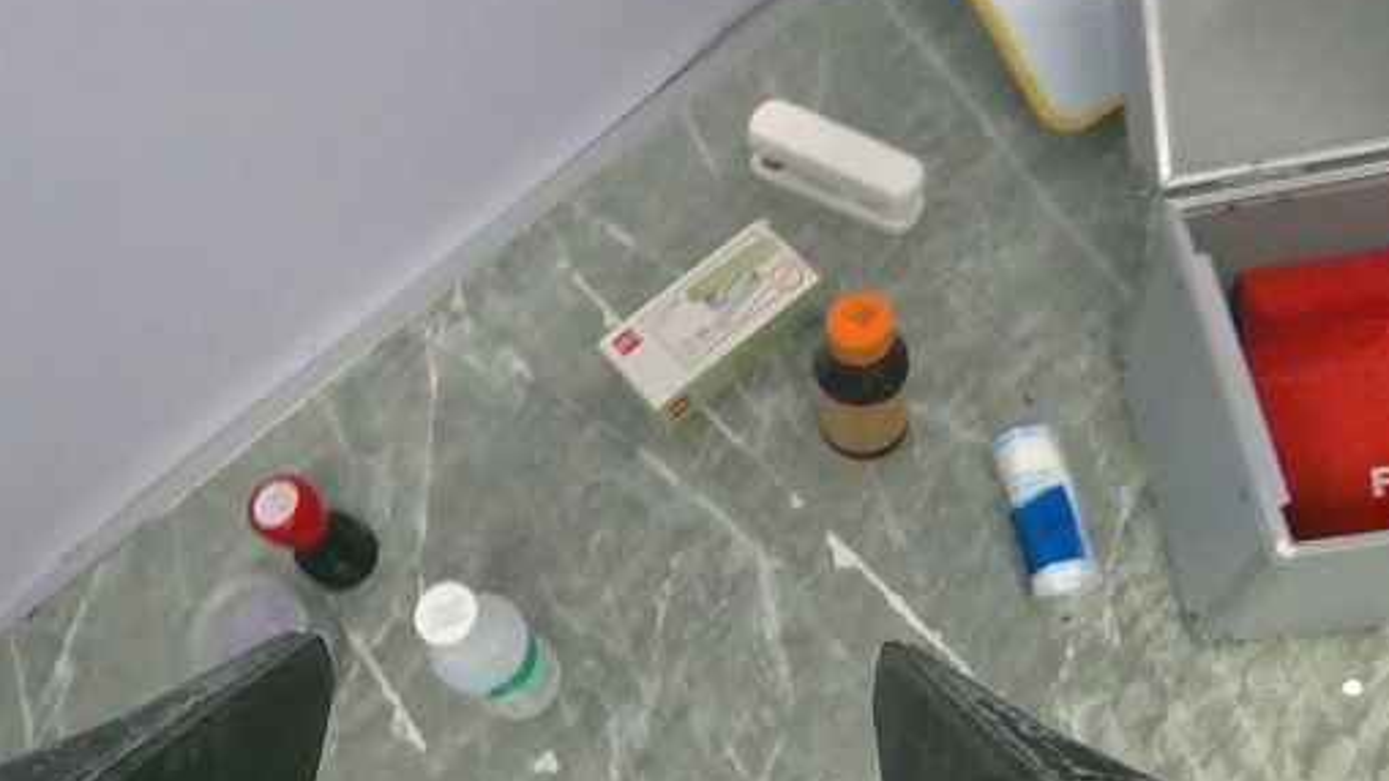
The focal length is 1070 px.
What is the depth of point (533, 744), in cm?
52.8
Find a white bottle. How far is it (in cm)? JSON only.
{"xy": [484, 645], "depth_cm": 46.4}
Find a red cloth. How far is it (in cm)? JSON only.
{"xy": [1373, 353], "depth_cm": 45.5}
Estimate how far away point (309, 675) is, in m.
0.150
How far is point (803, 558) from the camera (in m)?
0.535
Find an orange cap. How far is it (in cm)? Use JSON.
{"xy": [858, 323], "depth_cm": 46.6}
